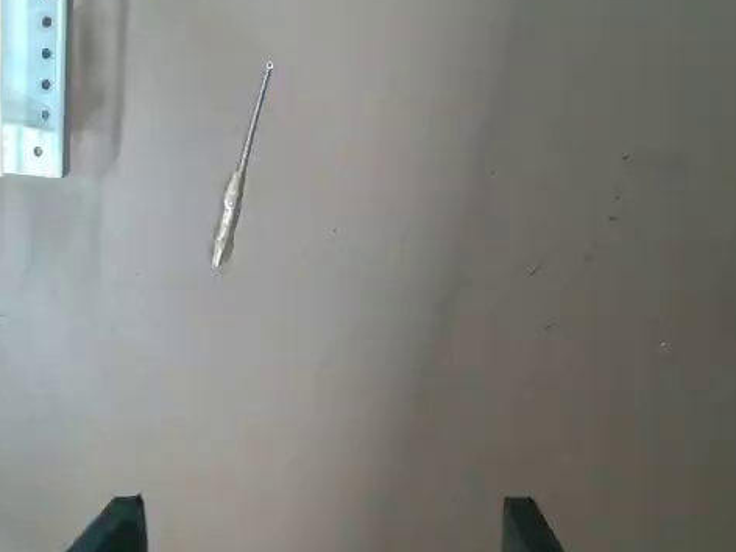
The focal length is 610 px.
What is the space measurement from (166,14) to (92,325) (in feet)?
1.00

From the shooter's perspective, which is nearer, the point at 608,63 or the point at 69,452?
the point at 608,63

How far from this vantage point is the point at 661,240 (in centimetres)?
56.9

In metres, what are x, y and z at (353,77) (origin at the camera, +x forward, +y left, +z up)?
(0.557, 0.014, 0.182)

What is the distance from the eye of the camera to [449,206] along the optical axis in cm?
57.1

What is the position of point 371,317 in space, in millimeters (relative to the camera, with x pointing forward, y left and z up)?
(588, -4, -40)

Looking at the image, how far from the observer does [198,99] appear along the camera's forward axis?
1.850 ft

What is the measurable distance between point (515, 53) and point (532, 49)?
0.02m

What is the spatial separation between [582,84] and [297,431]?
16.83 inches

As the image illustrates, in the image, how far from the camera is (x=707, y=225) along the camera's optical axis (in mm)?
566

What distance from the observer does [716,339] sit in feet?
1.90

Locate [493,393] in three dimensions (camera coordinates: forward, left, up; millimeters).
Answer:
(594, -124, -116)

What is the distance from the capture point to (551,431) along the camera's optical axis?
1.961 feet

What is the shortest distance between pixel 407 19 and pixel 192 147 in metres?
0.23

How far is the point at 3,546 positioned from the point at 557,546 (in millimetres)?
707

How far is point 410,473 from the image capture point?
0.61m

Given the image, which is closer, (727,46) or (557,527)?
(727,46)

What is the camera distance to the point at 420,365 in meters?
0.59

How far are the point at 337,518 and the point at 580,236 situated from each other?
37.3cm

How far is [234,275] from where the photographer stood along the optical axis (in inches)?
23.07
